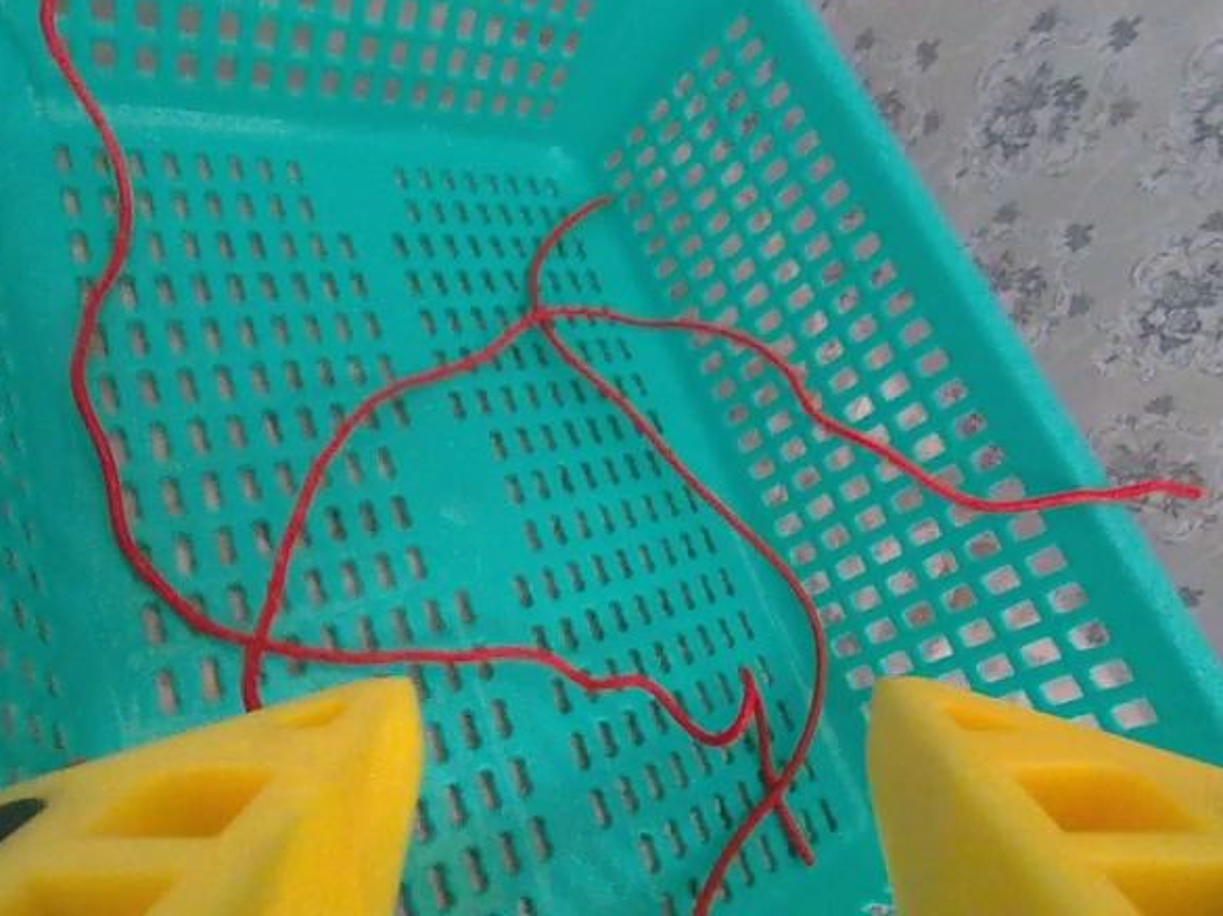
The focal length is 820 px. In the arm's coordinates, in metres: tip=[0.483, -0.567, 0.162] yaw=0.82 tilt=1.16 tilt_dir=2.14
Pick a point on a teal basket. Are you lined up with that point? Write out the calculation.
Teal basket: pixel (935, 542)
Where the gripper would land if lowered straight down: (360, 870)
Offset right in the picture: about 0.137 m
Offset up in the picture: about 0.089 m
Picture right, in the arm's axes = (cos(yaw), sin(yaw)) = (cos(0.82), sin(0.82)) = (0.682, 0.731)
Picture up, in the arm's axes = (-sin(yaw), cos(yaw)) = (-0.731, 0.682)
Move = offset right * picture right + offset up * picture up = 0.137 * (0.682, 0.731) + 0.089 * (-0.731, 0.682) = (0.028, 0.161) m
Target = tip + move = (0.483, -0.567) + (0.028, 0.161) = (0.511, -0.406) m
Distance to move = sqrt(0.028^2 + 0.161^2) = 0.163 m
Lined up (within 0.02 m)? 0.163 >= 0.02, so no
